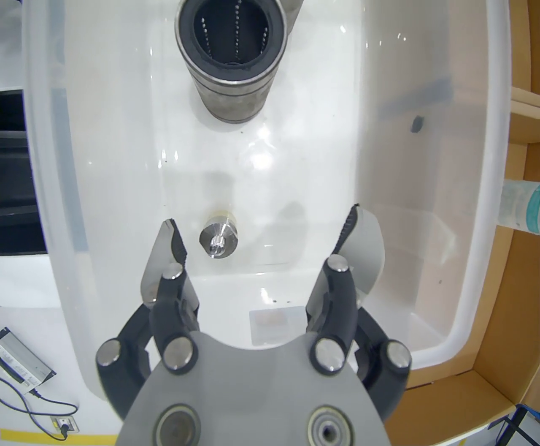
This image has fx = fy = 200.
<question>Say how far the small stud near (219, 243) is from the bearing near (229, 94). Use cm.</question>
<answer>8.6cm</answer>
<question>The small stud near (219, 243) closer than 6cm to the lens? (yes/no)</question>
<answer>No</answer>
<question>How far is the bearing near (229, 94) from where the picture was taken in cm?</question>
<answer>10.2cm</answer>
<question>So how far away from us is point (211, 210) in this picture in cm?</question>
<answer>17.1cm</answer>
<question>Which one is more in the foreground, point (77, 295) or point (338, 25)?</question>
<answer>Point (77, 295)</answer>
